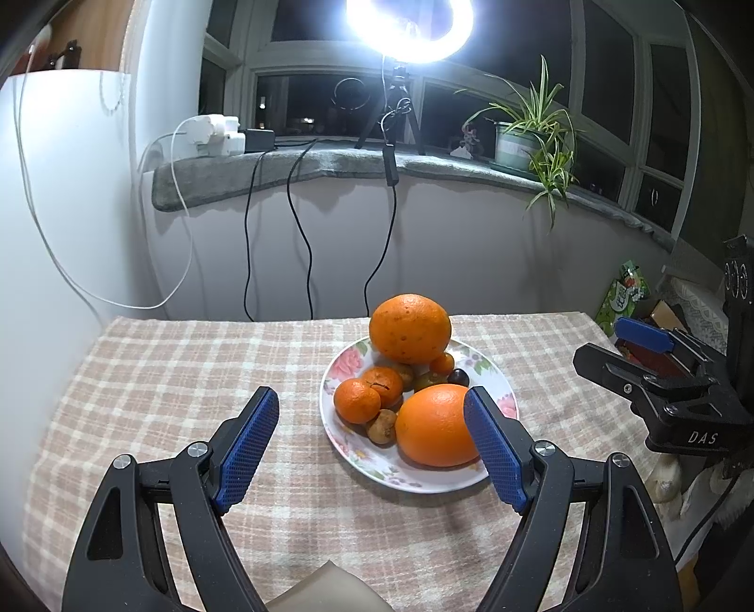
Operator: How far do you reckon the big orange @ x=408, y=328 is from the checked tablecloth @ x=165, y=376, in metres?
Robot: 0.261 m.
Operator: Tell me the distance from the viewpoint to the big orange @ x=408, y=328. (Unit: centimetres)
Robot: 23.5 cm.
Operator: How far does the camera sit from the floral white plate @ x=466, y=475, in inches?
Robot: 7.0 in.
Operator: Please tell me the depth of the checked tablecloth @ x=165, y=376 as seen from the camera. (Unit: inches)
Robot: 9.9 in.
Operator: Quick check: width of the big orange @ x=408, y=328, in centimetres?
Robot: 7.1 cm.
